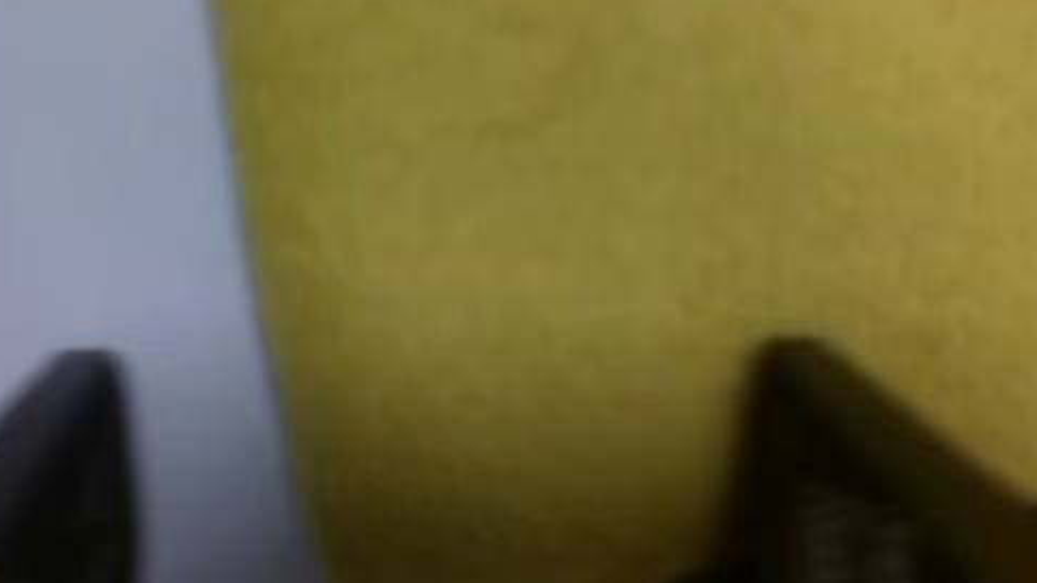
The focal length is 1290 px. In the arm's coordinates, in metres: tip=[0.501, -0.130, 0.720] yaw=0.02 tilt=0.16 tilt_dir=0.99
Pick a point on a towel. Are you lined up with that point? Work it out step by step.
Towel: pixel (620, 74)
Where the gripper would land: (429, 454)
Gap right in the picture ≈ 0.014 m
Gap up in the picture ≈ 0.038 m
Picture right, in the arm's axes = (cos(yaw), sin(yaw)) = (cos(0.02), sin(0.02)) = (1.000, 0.020)
Picture up, in the arm's axes = (-sin(yaw), cos(yaw)) = (-0.020, 1.000)
Move = gap right × picture right + gap up × picture up = 0.014 × (1.000, 0.020) + 0.038 × (-0.020, 1.000) = (0.013, 0.038) m
Goal = tip + move = (0.501, -0.130) + (0.013, 0.038) = (0.514, -0.092) m
Length of the move = √(0.013² + 0.038²) = 0.040 m
Lined up (within 0.02 m)? 0.040 ≥ 0.02, so no
